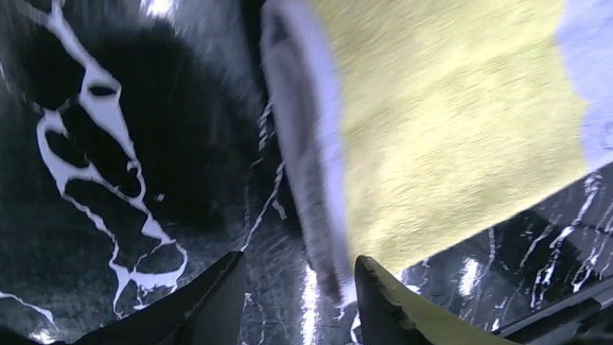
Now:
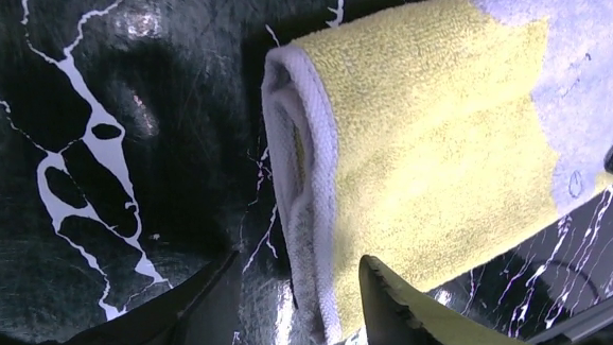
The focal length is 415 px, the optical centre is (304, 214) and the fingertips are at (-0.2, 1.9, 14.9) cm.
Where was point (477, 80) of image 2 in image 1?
[491, 21]
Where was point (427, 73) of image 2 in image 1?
[434, 15]
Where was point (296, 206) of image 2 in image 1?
[303, 164]
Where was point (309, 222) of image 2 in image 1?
[317, 179]
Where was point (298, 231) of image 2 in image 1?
[307, 190]
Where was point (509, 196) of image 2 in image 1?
[531, 149]
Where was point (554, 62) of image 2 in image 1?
out of view
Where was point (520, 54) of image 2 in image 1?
out of view
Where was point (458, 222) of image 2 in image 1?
[475, 177]
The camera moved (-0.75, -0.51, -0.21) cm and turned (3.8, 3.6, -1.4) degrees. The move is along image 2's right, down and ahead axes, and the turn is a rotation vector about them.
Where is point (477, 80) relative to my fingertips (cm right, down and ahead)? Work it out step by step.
Match in image 1: (491, 21)
Lens distortion: small
Without the rotation = (491, 21) rotated by (-3.8, -3.6, 1.4) degrees = (460, 62)
Shift in y = 62 - 80 = -18 px
Pixels from centre = 62 - 214 = -152 px
Depth = (focal length * move down - pixels from centre * move ahead) / shift = (415 * (-0.51) - (-152) * (-0.21)) / (-18) = (-211.65 - 31.92) / (-18) = -243.57 / (-18) = 13.5 cm
Right of the camera = (x - centre x) * depth / focal length = (477 - 304) * 13.5 / 415 = 5.6 cm
Down from the camera = (y - centre y) * depth / focal length = (80 - 214) * 13.5 / 415 = -4.4 cm
Offset = (right, down, depth) - fingertips = (5.6, -4.4, 13.5) - (-0.2, 1.9, 14.9) = (5.8, -6.3, -1.4) cm
Between the fingers? no
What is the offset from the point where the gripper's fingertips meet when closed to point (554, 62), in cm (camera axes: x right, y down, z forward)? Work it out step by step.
Match in image 1: out of view, so can't triangulate
Estimated depth ≈ 16.7 cm
Right of the camera ≈ 10.2 cm
Down from the camera ≈ -6.2 cm
Offset = (right, down, depth) - fingertips = (10.2, -6.2, 16.7) - (-0.2, 1.9, 14.9) = (10.4, -8.1, 1.8) cm
Between the fingers? no
